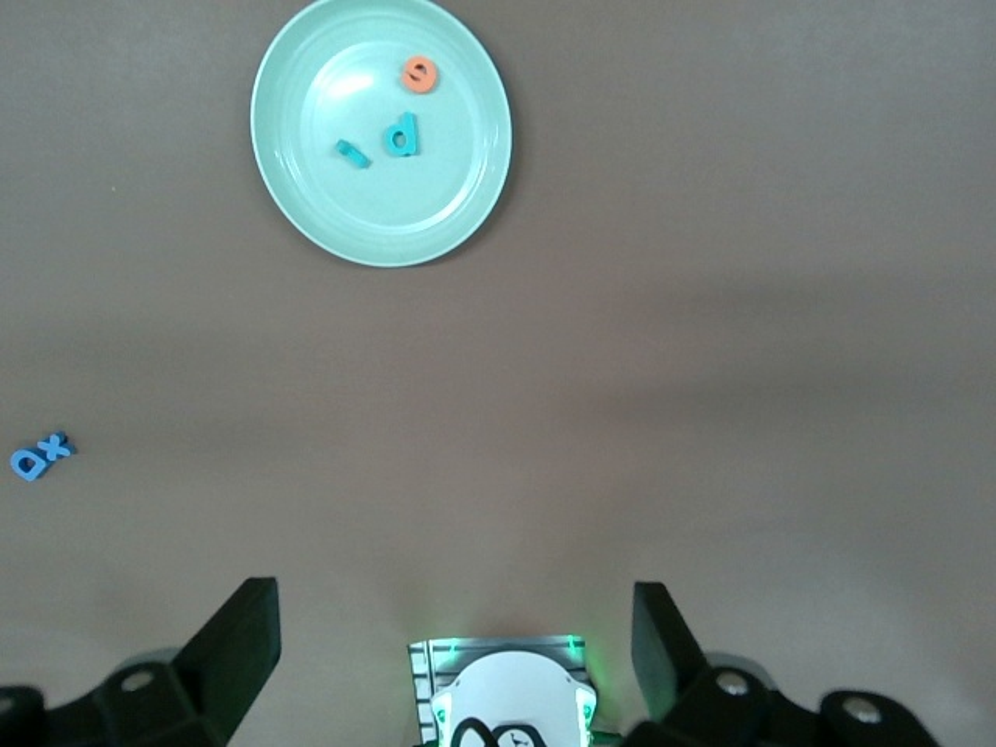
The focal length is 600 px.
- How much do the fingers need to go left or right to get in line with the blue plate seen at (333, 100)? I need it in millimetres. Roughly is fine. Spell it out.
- One hundred eighteen millimetres left.
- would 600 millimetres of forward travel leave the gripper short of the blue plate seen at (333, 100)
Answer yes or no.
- No.
